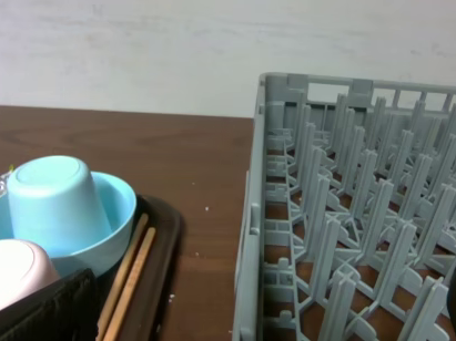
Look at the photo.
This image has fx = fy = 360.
Operator: Would swinging the camera left bring the pale blue cup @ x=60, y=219 closer to the middle of the image?
Robot: Yes
Operator: From the middle of the image, which direction, left or right, should a sideways sweep go so that it meets the light blue bowl @ x=97, y=257 on its way to the border?
Robot: Left
